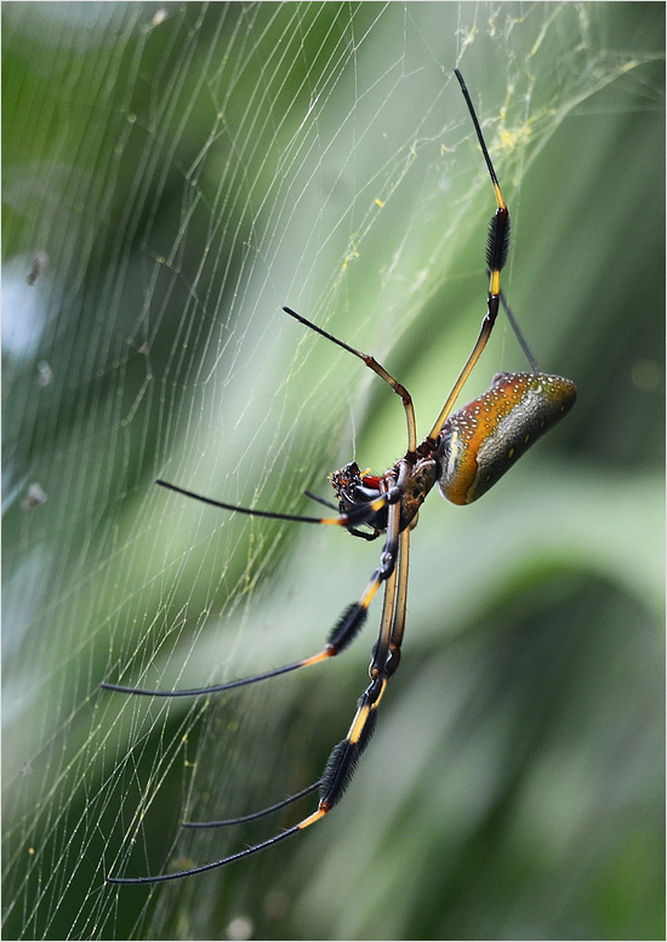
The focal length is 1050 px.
* **the golden silk orb-weaver spider distance from lens:** 13.2 cm
